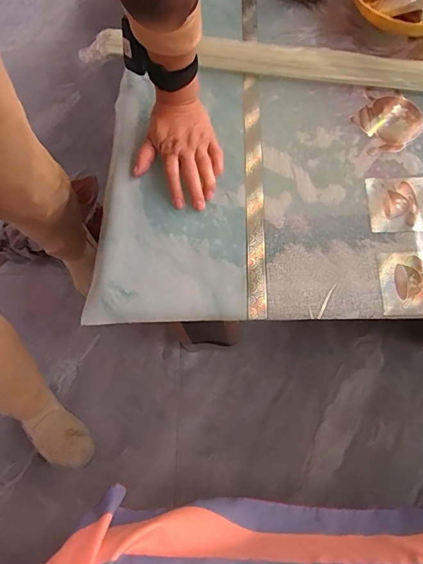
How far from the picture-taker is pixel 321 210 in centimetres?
52.9

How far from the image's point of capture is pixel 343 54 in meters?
0.592

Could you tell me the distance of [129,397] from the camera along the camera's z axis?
0.911m

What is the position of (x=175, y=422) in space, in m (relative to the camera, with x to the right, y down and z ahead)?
(-0.078, 0.311, 0.886)

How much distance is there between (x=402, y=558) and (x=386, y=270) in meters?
0.365

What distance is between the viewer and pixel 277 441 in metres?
0.848

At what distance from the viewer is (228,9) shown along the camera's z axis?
2.238ft

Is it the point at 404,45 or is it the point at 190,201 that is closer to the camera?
the point at 190,201

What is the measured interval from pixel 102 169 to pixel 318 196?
86.5 cm

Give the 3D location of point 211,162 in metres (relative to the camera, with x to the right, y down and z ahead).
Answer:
(0.002, -0.160, 0.547)

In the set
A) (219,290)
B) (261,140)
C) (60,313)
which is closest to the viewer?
(219,290)

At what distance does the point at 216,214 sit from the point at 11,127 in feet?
0.949

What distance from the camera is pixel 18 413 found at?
79.5 cm

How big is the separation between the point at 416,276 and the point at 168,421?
0.619m

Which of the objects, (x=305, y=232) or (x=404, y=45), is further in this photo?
(x=404, y=45)

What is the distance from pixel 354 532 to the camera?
57.5 cm

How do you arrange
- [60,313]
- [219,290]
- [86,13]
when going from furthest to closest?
[86,13], [60,313], [219,290]

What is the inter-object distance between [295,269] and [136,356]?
55.3 cm

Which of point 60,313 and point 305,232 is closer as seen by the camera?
point 305,232

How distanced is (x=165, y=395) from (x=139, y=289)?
0.474 m

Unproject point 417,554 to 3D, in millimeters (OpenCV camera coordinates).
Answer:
(264, 348, 491)

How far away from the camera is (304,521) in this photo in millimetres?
601

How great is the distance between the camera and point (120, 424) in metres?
0.891
